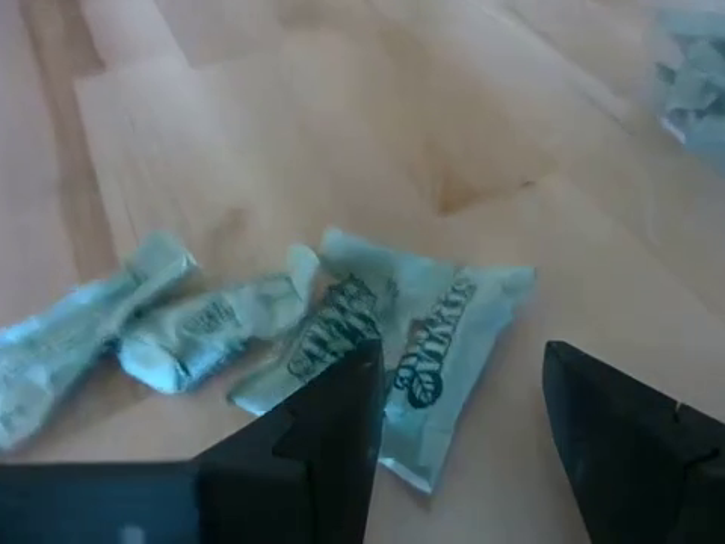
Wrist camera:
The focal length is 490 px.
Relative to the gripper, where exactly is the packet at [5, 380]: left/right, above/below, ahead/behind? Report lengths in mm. left 106, then down 5, then back 1
